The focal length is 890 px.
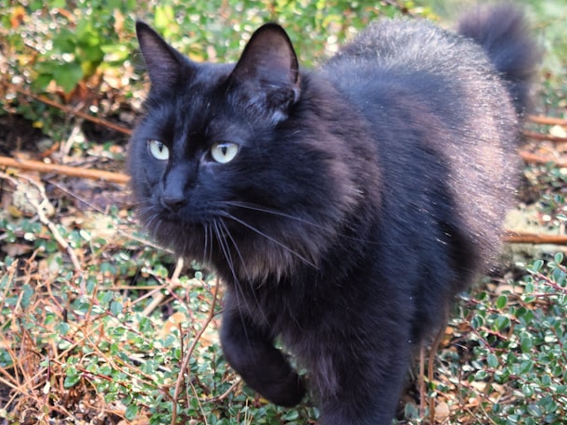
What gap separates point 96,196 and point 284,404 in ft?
4.70

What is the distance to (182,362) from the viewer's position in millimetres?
2454

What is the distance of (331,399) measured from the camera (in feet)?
7.81

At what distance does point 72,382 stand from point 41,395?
199 mm

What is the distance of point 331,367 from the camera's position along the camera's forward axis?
2.34 meters

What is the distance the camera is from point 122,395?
102 inches

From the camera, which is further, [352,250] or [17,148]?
[17,148]

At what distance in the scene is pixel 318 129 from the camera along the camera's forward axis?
2156 mm

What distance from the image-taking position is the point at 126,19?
12.1ft

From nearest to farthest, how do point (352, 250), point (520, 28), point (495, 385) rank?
point (352, 250)
point (495, 385)
point (520, 28)

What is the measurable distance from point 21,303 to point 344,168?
1239 millimetres

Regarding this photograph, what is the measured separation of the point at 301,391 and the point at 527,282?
730 mm

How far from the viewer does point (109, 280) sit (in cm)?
308

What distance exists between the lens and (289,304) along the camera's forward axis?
2334mm

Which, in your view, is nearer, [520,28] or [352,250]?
[352,250]

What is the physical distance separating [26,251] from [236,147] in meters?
1.58

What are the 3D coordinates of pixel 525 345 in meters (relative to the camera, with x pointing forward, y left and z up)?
(2.62, -0.70, -0.39)

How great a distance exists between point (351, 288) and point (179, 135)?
22.9 inches

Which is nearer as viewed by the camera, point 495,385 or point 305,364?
point 305,364

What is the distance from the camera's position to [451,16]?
5.53 metres

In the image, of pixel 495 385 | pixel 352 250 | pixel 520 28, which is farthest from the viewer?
pixel 520 28

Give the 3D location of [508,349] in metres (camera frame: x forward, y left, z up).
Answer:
(2.85, -0.71, -0.43)

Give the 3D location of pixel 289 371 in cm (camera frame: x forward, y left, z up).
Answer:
(260, -2, -47)
